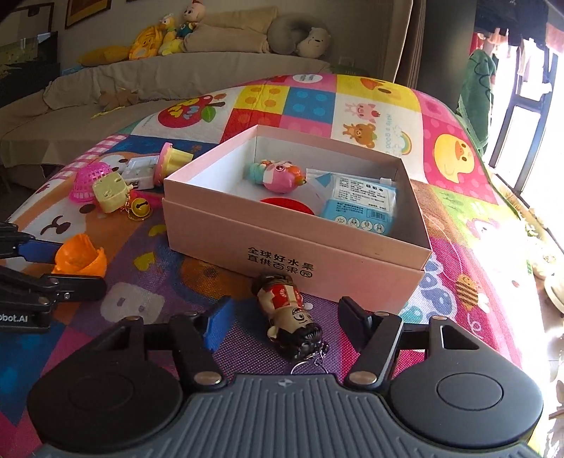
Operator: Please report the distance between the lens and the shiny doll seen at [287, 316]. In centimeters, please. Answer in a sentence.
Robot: The range from the camera to the shiny doll seen at [287, 316] is 14.9cm.
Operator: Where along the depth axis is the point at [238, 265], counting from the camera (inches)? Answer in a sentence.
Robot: The point at [238, 265] has a depth from the camera of 7.9in.
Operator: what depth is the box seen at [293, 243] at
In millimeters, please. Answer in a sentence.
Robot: The box seen at [293, 243] lies at roughly 173mm from the camera.
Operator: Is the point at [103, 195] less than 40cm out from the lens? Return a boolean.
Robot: true
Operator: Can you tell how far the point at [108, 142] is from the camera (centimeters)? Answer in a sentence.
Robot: The depth of the point at [108, 142] is 40.3cm.
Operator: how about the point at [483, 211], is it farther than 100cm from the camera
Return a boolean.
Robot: false
